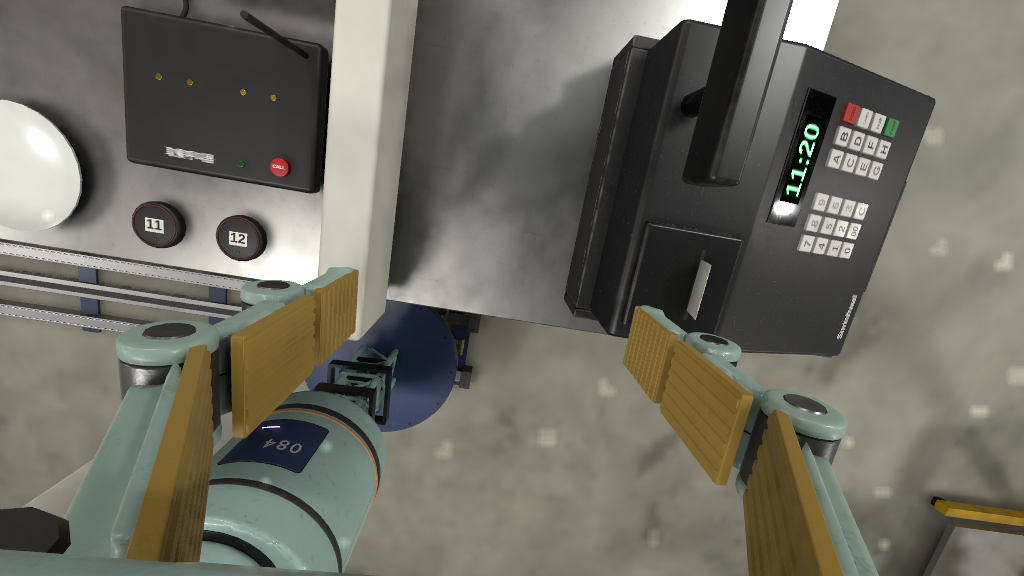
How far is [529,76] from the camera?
599mm

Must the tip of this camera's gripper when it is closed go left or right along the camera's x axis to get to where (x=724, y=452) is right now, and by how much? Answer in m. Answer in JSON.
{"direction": "right", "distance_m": 0.073}

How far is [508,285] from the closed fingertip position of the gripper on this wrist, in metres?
0.47

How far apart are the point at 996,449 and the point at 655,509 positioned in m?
1.46

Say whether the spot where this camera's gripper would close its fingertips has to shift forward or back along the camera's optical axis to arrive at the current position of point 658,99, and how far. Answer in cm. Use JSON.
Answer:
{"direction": "forward", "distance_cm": 24.0}

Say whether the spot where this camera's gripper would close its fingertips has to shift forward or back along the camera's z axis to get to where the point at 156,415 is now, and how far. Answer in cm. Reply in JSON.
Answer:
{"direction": "back", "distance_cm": 12.1}

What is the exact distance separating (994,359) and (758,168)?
211.5 cm

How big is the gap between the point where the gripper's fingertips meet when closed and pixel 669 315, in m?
0.33

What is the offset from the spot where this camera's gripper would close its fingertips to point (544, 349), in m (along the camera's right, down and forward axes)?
(0.133, 0.218, 1.411)

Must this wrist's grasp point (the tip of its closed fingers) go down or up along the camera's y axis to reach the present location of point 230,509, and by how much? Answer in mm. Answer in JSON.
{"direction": "down", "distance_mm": 270}

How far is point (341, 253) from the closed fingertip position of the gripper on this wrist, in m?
0.34

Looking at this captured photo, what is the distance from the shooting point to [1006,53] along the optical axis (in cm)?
140.2

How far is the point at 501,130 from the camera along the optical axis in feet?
2.02

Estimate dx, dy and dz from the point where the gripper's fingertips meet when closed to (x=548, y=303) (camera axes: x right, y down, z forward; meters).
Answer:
(0.067, 0.007, 0.481)

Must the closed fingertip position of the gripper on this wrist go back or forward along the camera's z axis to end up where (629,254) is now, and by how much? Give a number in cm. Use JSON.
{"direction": "forward", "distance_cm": 26.4}

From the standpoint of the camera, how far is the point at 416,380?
1345mm

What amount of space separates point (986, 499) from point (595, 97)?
260.9 centimetres

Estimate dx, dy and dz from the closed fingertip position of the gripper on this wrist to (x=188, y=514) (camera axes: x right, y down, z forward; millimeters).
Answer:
(-46, 19, -130)

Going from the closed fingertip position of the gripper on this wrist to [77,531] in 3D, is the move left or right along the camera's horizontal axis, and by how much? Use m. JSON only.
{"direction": "left", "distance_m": 0.057}

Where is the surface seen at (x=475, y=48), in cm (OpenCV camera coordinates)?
(-5.1, -33.7, 58.8)
